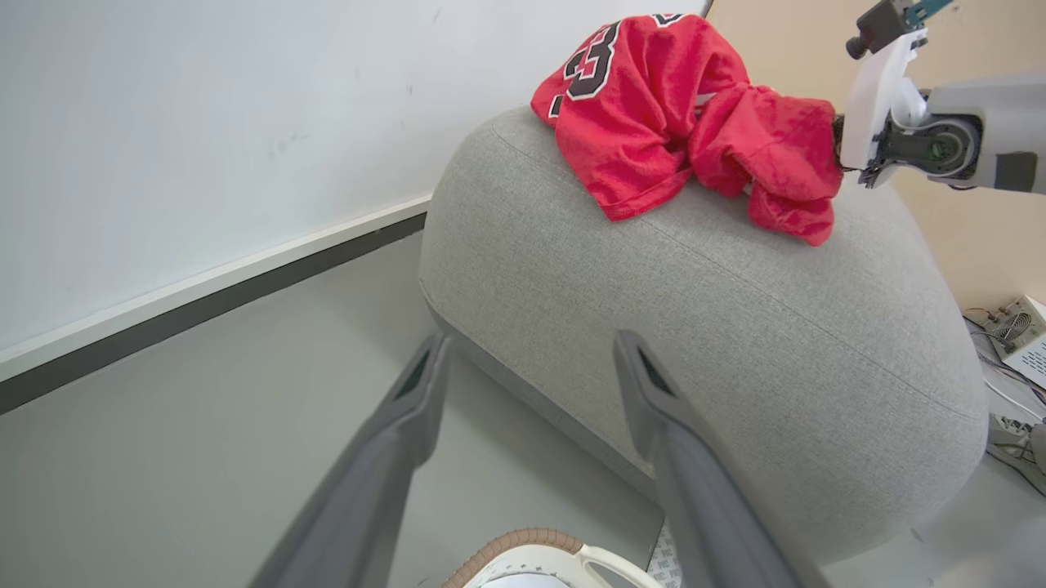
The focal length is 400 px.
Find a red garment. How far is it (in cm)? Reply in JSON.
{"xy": [655, 72], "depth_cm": 32.7}
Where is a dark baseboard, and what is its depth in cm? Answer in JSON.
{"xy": [132, 336], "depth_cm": 42.5}
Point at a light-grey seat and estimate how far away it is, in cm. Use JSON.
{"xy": [807, 340], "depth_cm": 29.9}
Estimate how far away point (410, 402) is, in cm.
8.2
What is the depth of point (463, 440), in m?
0.492
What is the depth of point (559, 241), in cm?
35.4
